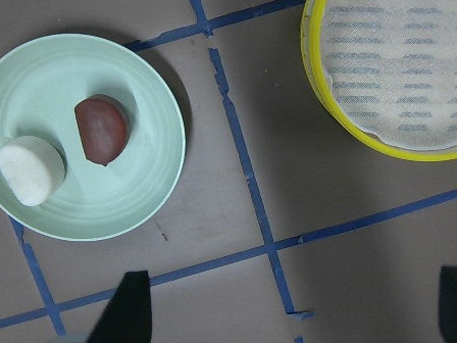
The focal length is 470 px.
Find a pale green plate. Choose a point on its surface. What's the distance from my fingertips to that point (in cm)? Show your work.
Where the fingertips would meet: at (291, 281), depth ≈ 16.0 cm
Pale green plate: at (31, 92), depth ≈ 45.3 cm
Forward = object depth - fingertip depth = 45.3 - 16.0 = 29.3 cm
Right of the fingertips ≈ -22.6 cm
Down from the fingertips ≈ -7.6 cm
Total distance = √(forward² + right² + down²) = √(29.3² + (-22.6)² + (-7.6)²) = 37.8 cm
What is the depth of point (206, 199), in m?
0.488
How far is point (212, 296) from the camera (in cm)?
50.9
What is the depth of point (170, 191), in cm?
45.5
